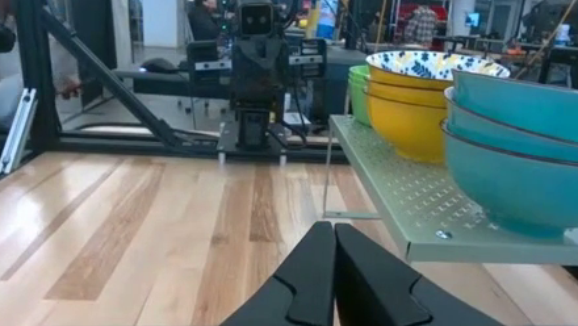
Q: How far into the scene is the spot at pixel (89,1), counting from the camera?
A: roughly 316.8 cm
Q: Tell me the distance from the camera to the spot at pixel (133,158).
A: roughly 73.7 cm
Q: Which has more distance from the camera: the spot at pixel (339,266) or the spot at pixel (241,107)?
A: the spot at pixel (241,107)
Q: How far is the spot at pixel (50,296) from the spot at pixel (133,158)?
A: roughly 38.4 cm
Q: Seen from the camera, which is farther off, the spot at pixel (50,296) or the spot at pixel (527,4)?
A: the spot at pixel (527,4)
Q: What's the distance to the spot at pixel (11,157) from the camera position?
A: roughly 64.7 cm
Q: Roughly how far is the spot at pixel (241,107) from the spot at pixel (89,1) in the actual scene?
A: roughly 299.5 cm
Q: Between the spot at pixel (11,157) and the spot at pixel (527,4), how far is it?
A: roughly 410.2 cm
